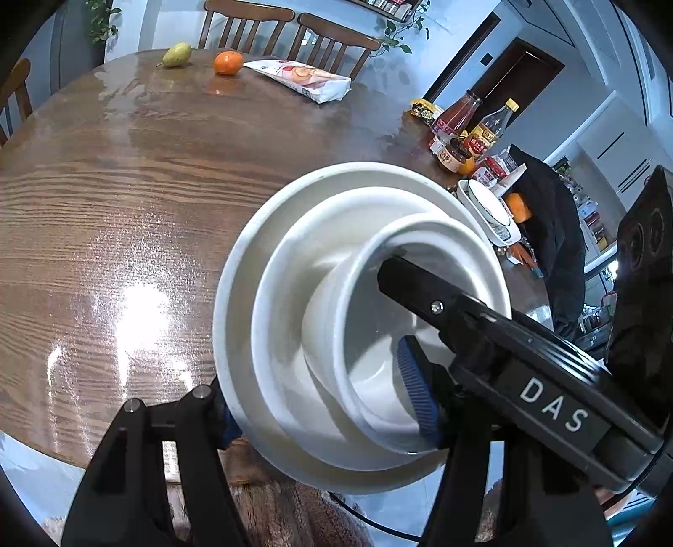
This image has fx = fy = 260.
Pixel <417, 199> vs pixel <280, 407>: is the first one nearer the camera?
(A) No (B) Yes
(A) No
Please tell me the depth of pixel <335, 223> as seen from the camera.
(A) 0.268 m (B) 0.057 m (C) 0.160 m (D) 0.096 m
(D) 0.096 m
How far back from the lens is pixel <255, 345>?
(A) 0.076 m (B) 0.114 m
(A) 0.076 m
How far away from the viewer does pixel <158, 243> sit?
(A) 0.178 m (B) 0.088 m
(A) 0.178 m
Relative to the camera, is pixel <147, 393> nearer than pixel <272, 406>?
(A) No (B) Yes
(A) No
